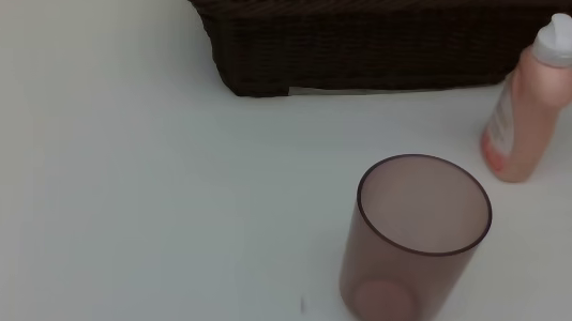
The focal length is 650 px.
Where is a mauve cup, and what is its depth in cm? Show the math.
Position in the image: (420, 223)
Edges: (356, 316), (451, 163)
Apparent span = √((451 − 356)² + (316 − 163)²) = 180 px
Real span ≈ 10.5 cm
Distance = focal length × real span ÷ apparent span = 650 × 10.5 ÷ 180 = 37.9 cm
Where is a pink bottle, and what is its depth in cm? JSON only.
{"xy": [537, 91], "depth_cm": 41.9}
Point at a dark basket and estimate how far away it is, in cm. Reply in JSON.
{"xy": [283, 33], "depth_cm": 46.6}
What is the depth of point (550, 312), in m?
0.41
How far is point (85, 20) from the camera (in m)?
0.58
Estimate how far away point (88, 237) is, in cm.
44.5
